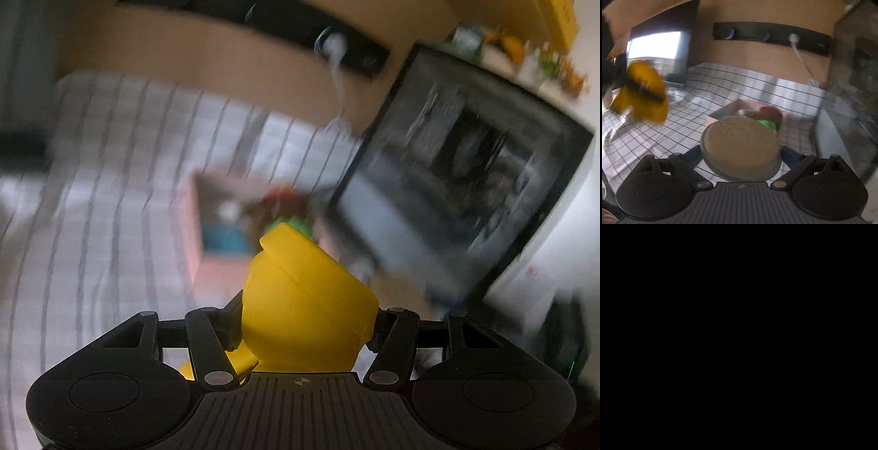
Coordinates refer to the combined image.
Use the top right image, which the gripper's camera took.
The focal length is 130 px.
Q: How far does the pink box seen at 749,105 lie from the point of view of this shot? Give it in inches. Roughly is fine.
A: Around 19 inches.
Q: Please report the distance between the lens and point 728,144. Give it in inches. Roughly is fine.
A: Looks like 4 inches.
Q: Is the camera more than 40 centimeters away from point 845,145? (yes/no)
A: no
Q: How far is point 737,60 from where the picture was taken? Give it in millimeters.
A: Its depth is about 522 millimeters.
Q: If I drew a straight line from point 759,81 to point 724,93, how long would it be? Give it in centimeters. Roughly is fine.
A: Around 16 centimeters, point to point.
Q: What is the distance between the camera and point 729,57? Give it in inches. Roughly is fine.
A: 21 inches from the camera.
